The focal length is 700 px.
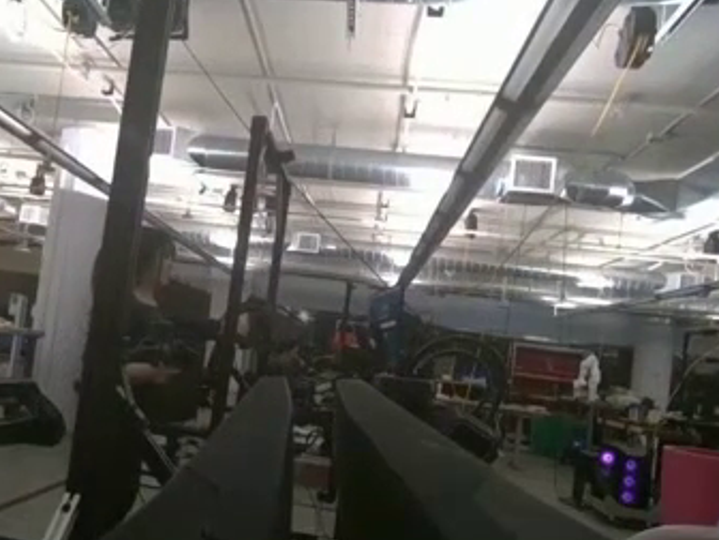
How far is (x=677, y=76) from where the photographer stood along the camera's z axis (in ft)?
13.185

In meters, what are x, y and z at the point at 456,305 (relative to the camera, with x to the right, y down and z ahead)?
(0.684, 0.264, 5.326)

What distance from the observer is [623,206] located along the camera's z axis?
5.259 m

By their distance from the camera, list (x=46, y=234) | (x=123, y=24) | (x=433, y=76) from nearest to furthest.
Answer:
(x=123, y=24), (x=433, y=76), (x=46, y=234)

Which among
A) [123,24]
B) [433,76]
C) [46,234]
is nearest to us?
[123,24]

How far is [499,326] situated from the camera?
5.386 m

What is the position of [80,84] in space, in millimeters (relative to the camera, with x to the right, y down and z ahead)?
(-1814, -1214, 4355)

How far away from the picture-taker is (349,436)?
0.091m

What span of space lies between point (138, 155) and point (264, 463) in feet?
2.661

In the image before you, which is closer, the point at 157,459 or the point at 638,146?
the point at 157,459

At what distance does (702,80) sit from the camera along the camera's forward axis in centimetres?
403.3

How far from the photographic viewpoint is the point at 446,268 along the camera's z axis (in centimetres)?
534.0

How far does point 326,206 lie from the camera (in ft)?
17.065

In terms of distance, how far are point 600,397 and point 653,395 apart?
0.477m

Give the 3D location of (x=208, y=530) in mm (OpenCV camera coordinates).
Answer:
(-13, 23, 60)

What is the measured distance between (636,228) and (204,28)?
3471mm

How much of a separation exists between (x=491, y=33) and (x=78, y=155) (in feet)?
10.484

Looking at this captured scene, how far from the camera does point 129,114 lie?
2.711 ft

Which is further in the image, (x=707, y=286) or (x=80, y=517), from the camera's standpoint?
(x=707, y=286)

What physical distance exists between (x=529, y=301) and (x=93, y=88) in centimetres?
345.6

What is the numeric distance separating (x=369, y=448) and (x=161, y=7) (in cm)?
87.2

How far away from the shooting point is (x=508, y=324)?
5.404 m
